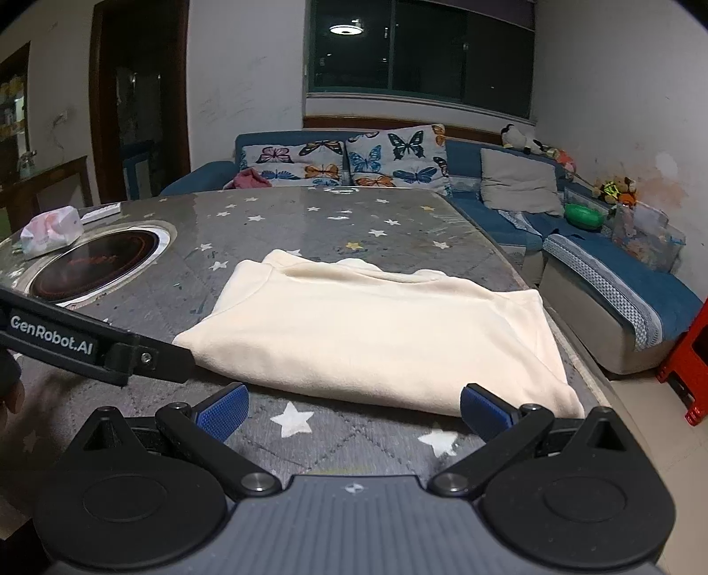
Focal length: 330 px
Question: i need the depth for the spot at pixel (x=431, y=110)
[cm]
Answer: 219.7 centimeters

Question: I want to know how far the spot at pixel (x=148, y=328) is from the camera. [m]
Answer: 0.252 meters

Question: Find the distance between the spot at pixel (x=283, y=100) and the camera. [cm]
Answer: 175.2 centimeters

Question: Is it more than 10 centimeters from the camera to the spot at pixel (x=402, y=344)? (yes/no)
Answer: Yes

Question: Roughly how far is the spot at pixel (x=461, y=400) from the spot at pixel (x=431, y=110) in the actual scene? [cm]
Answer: 266.7 centimeters

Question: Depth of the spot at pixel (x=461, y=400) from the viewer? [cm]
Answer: 12.4 centimeters

